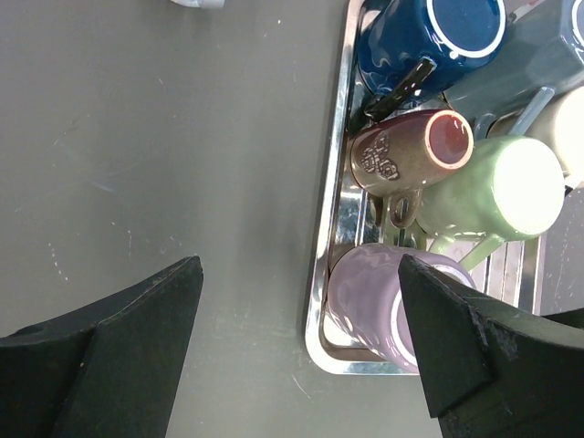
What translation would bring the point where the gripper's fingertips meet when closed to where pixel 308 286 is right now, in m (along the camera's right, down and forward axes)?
(0.009, 0.036, 0.149)

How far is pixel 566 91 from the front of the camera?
289 millimetres

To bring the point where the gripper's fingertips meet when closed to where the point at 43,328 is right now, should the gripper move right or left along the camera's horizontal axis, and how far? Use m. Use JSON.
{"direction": "left", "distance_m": 0.056}

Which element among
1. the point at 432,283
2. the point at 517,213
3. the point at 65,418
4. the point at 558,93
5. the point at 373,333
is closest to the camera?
the point at 65,418

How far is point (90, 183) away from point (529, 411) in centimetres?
27.5

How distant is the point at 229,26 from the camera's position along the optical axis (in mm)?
286

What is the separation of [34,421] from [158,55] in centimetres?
26.9

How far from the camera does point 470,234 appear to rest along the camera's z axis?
0.935 feet

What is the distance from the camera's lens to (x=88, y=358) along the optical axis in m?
0.07

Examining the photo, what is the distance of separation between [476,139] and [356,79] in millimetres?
130

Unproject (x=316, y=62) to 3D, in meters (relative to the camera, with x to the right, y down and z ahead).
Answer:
(0.017, -0.137, 0.309)

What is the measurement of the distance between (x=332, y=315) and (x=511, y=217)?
0.16 metres

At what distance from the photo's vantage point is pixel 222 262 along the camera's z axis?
281mm

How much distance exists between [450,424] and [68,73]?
302 mm

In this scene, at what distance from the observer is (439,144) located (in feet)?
0.79

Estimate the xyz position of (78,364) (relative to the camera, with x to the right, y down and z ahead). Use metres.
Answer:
(-0.043, 0.028, 0.069)

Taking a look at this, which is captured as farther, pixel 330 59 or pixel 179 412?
pixel 330 59

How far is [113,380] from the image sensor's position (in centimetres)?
8.2

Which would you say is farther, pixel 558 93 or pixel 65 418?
pixel 558 93

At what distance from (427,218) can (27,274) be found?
0.31 metres

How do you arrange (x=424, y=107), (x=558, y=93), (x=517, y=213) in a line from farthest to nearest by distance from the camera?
1. (x=424, y=107)
2. (x=558, y=93)
3. (x=517, y=213)

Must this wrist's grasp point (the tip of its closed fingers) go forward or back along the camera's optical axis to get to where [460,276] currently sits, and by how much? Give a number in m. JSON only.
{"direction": "forward", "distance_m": 0.094}

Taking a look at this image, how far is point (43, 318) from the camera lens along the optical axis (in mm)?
243

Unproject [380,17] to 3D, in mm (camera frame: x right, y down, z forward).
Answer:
(70, -167, 292)

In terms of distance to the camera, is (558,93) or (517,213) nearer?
(517,213)

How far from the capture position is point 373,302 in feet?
0.79

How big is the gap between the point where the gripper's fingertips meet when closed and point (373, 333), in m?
0.12
